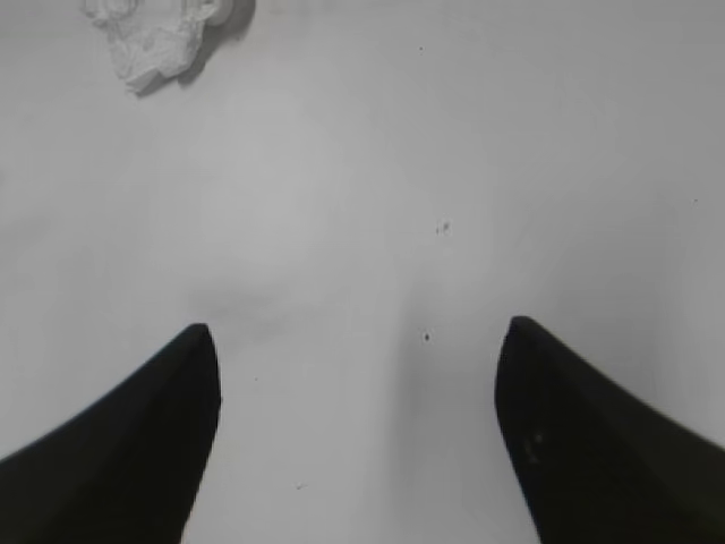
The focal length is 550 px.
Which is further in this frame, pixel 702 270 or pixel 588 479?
pixel 702 270

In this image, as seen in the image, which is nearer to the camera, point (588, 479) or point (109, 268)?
point (588, 479)

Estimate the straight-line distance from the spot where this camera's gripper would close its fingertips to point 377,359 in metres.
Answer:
0.16

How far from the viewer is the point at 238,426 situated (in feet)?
0.92

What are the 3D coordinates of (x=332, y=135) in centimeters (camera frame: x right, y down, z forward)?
(-1.6, -5.7, 27.4)

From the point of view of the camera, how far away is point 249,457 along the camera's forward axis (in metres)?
0.28

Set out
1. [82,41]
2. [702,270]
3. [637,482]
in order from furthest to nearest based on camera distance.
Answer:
[82,41] → [702,270] → [637,482]

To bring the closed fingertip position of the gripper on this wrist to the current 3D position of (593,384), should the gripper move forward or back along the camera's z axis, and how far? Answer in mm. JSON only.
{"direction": "back", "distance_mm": 30}

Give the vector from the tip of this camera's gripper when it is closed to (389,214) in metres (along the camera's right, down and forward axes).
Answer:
(0.013, -0.043, 0.151)

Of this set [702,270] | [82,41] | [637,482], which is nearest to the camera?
[637,482]

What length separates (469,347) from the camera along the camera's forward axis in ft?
0.89

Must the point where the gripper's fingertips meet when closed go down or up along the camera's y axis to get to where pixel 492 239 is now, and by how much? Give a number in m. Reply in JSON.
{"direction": "up", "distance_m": 0.031}

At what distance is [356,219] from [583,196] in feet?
0.36

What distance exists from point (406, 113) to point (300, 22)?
0.07 meters

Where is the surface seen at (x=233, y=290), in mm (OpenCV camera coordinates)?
(-66, 20, 279)

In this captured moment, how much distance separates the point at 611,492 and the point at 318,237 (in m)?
0.21

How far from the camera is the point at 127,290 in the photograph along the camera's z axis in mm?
283

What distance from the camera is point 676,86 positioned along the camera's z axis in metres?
0.26

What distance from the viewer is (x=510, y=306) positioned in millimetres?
269

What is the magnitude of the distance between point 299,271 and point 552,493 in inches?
7.69

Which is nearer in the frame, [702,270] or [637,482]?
[637,482]

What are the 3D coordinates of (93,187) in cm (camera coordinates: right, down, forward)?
(-13.7, -3.2, 28.3)

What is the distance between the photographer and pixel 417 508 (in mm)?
274

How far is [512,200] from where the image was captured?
10.53 inches

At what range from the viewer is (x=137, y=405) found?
3.36 inches

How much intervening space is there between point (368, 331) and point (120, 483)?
8.00 inches

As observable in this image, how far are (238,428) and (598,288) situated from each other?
189 mm
